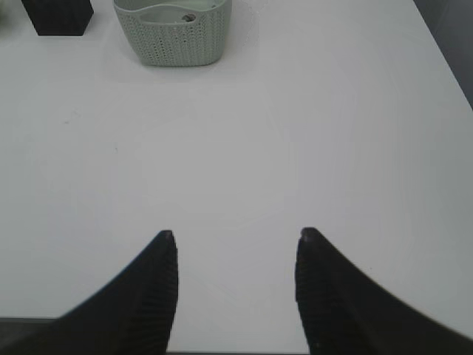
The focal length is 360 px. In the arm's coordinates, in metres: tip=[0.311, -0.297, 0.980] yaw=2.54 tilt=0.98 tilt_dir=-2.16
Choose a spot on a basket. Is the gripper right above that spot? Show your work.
Basket: pixel (174, 38)
Going straight down, the gripper lands at: (233, 330)
Error right in the picture ≈ -0.074 m
Error up in the picture ≈ 0.347 m
Picture right, in the arm's axes = (cos(yaw), sin(yaw)) = (cos(2.54), sin(2.54)) = (-0.824, 0.566)
Picture up, in the arm's axes = (-sin(yaw), cos(yaw)) = (-0.566, -0.824)
Move = error right · picture right + error up · picture up = -0.074 · (-0.824, 0.566) + 0.347 · (-0.566, -0.824) = (-0.135, -0.328) m
New position = tip + move = (0.311, -0.297) + (-0.135, -0.328) = (0.176, -0.625) m
Length of the move = √((-0.135)² + (-0.328)²) = 0.355 m
Lined up (within 0.02 m)? 0.355 ≥ 0.02, so no
